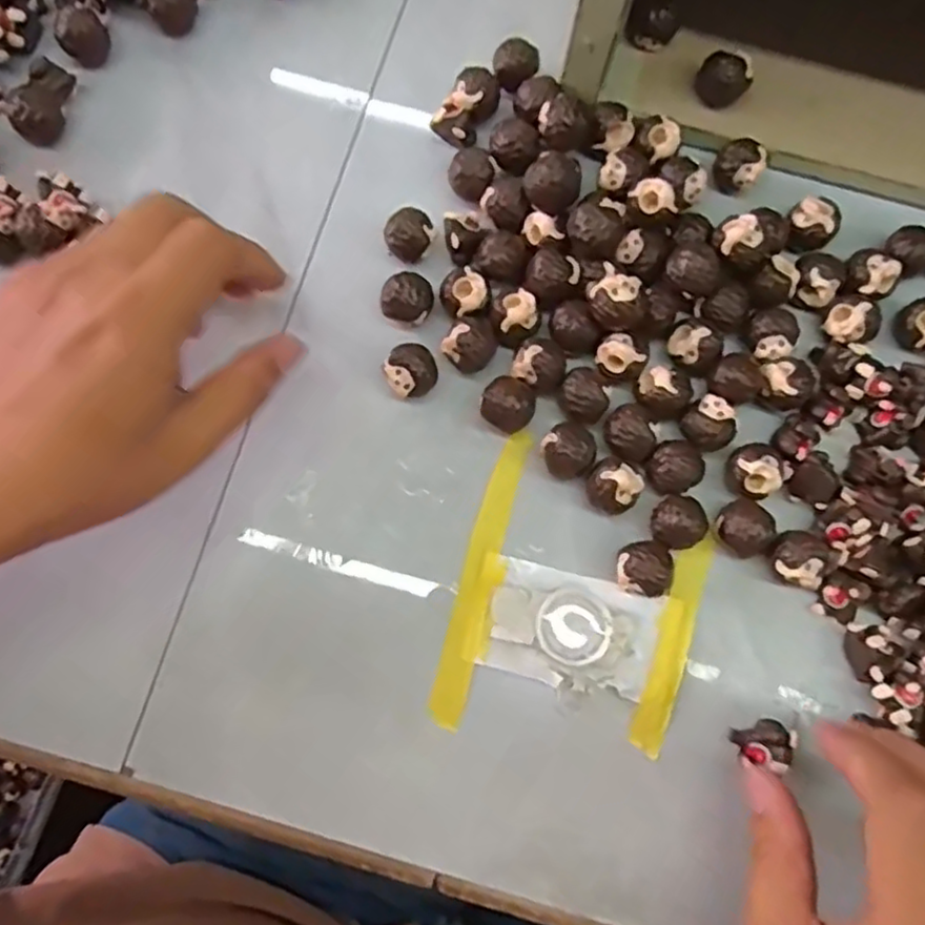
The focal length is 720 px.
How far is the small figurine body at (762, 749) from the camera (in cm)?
30.5
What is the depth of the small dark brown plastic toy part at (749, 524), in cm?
32.4
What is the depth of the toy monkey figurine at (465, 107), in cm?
37.0
